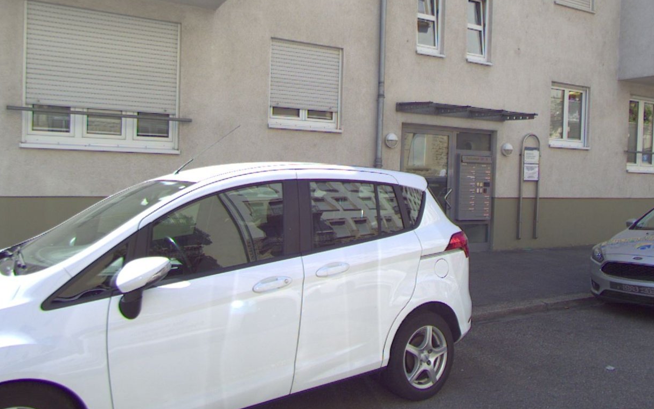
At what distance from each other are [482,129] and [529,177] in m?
1.44

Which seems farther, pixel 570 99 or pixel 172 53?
pixel 570 99

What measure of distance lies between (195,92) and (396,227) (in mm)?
4656

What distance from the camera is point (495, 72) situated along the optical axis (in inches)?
387

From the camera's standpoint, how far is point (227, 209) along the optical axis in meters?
3.72

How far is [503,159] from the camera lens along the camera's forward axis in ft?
33.1

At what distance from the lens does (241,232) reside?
3.94 metres

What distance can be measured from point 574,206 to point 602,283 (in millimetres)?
5518

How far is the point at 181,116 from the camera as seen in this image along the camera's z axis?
277 inches

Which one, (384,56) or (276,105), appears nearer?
(276,105)

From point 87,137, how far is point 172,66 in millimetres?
1403

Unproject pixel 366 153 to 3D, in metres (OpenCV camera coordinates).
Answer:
(0.63, -0.80, 8.60)

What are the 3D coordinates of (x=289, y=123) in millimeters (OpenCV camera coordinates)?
(-568, -1177, 7972)

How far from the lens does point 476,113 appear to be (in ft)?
30.7

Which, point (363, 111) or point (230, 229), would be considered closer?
point (230, 229)

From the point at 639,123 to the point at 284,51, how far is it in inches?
363

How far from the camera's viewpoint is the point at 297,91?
799 centimetres

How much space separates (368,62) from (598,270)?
4483mm

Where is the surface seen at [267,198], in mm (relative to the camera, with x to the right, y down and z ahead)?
(-374, -39, 3327)

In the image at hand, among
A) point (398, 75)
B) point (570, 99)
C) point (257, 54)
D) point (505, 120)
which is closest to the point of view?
point (257, 54)

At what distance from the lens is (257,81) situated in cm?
761

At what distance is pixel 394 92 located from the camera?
8.75 meters

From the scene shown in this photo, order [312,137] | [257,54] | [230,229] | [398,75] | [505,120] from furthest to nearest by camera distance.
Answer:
[505,120]
[398,75]
[312,137]
[257,54]
[230,229]
